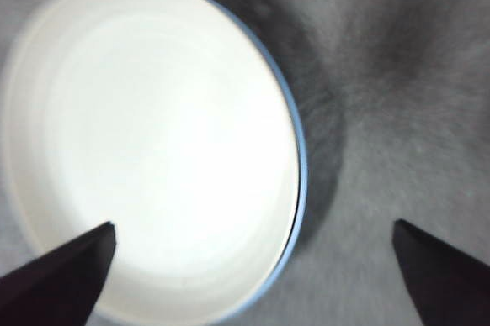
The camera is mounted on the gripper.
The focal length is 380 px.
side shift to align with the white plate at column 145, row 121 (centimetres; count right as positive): -7
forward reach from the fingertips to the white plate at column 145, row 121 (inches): 5
